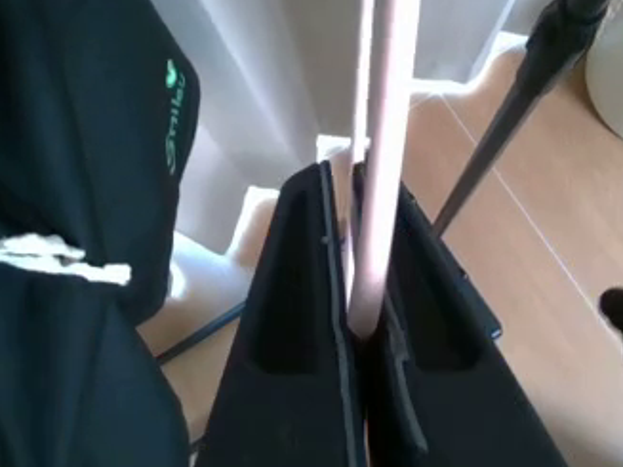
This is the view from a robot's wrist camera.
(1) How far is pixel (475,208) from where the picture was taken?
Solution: 111.8 centimeters
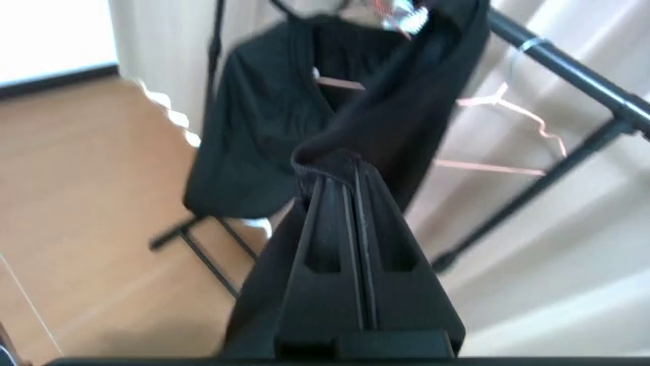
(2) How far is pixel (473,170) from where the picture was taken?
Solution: 72.2 centimeters
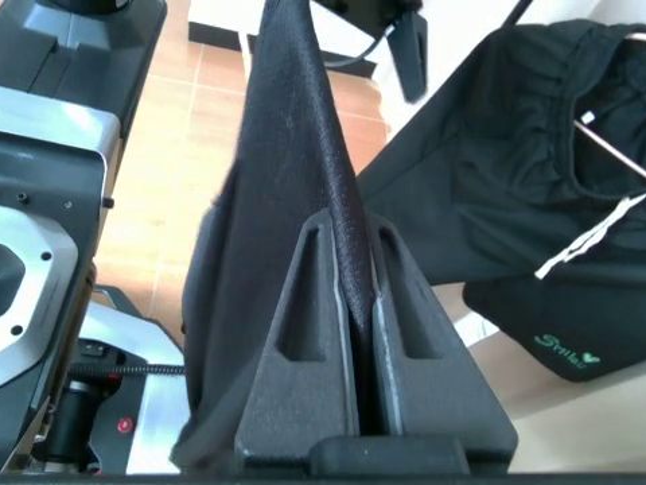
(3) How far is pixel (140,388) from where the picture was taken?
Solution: 99.5 centimeters
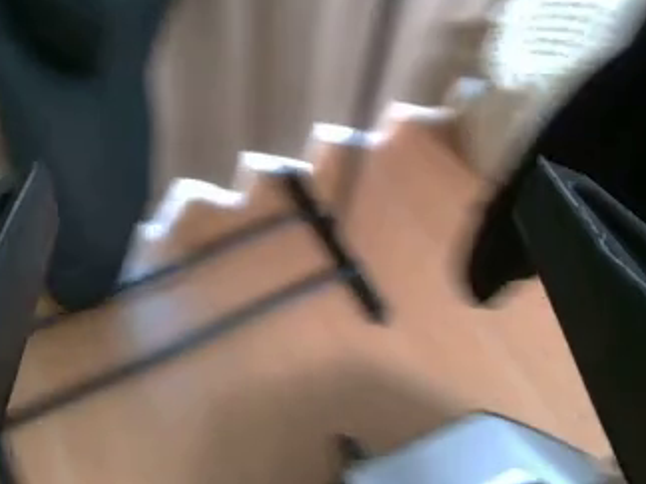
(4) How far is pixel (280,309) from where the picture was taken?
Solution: 127.9 centimeters
